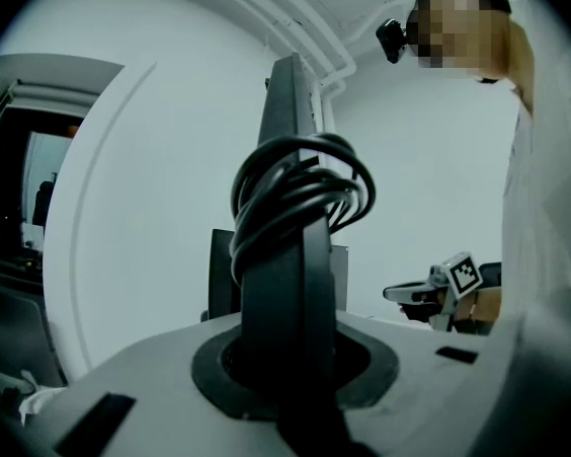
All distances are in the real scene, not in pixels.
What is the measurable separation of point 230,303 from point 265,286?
0.985 feet

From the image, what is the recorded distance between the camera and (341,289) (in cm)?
64.2

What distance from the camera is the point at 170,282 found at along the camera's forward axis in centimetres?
40.0

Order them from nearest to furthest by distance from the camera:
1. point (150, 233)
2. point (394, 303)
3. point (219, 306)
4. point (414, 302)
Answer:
1. point (414, 302)
2. point (219, 306)
3. point (150, 233)
4. point (394, 303)

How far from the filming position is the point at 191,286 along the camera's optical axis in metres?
0.442

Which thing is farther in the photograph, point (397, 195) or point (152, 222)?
point (397, 195)

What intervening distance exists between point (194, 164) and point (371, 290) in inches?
49.11

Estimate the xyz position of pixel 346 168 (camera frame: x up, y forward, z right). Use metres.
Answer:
(0.508, 1.186, 0.515)

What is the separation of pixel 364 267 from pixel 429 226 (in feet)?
1.720

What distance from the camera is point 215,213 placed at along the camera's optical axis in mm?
531

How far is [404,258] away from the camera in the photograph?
84.1 cm

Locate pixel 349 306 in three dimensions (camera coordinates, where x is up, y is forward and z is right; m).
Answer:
(-0.600, 1.039, 0.490)

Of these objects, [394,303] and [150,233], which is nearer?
[150,233]

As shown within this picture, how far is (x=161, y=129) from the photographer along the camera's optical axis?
0.394 m

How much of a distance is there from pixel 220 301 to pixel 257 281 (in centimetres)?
29.1

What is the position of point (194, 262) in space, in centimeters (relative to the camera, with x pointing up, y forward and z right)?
(-11.4, 46.1, -30.2)

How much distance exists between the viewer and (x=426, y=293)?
20.4 centimetres

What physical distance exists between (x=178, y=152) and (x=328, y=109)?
1461mm

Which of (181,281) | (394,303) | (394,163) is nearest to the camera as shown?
(181,281)

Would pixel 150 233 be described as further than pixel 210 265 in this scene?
Yes

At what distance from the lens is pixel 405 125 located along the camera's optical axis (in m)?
0.893

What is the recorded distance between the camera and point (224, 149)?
56.9 centimetres

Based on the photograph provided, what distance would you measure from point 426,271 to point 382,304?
1.223 ft
